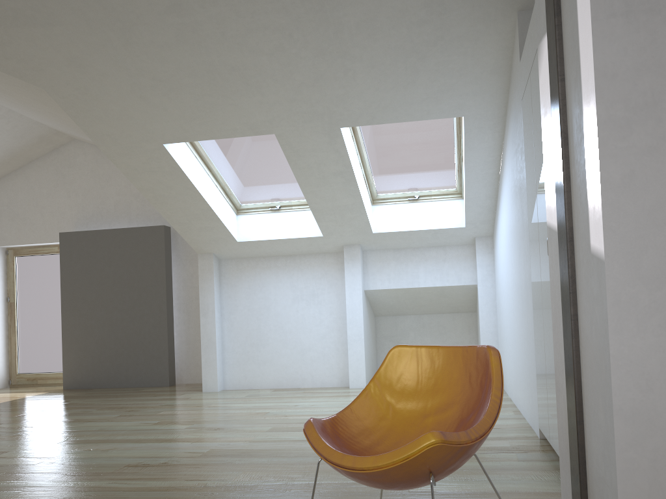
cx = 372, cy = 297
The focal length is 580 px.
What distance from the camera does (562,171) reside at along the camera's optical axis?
1668mm

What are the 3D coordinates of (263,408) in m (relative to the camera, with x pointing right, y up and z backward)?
(-1.07, -1.08, -5.61)

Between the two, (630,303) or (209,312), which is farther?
(209,312)

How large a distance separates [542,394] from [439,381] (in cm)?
141

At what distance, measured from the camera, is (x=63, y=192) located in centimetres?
861

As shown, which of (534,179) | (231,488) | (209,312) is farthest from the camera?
(209,312)

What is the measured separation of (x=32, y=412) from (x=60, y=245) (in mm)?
3080

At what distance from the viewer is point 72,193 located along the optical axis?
859 cm

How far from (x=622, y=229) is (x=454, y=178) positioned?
16.8 feet

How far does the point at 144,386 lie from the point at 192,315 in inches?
46.0

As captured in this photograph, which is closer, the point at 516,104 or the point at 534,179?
the point at 534,179

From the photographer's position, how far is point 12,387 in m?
8.80

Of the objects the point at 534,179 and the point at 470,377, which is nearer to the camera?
the point at 470,377

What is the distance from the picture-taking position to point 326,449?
6.52 ft

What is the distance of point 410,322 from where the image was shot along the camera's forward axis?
7804 millimetres

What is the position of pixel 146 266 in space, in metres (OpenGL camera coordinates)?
(-3.17, 0.43, -8.05)

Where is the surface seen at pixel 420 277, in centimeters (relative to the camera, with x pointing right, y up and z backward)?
(57, 24, -696)

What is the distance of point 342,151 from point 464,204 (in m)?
1.61

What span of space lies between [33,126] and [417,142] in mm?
5575

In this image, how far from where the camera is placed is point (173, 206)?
6.19 meters

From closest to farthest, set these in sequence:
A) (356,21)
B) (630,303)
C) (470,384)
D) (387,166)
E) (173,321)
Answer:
(630,303) < (470,384) < (356,21) < (387,166) < (173,321)

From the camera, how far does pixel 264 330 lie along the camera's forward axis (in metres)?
7.23

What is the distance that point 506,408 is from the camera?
501cm
